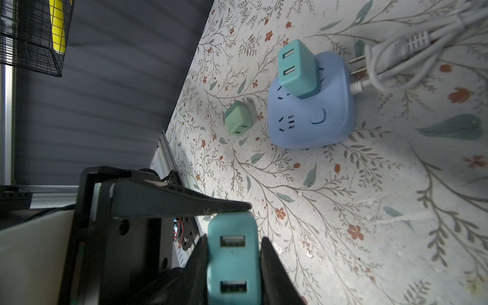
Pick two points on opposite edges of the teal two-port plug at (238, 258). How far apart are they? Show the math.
Physical size ≈ 2.4 cm
Endpoints: (208, 260), (259, 258)
Size in the image = √((259 - 208)² + (260 - 258)²) = 51 px
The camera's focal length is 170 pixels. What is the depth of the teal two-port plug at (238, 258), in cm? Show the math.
Depth = focal length × physical size / size in the image = 170 × 2.4 / 51 = 8.0 cm
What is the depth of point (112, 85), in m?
0.504
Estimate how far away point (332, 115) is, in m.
0.179
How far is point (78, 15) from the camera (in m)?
0.398
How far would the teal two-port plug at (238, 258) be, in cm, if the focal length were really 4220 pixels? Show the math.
Depth = focal length × physical size / size in the image = 4220 × 2.4 / 51 = 198.6 cm
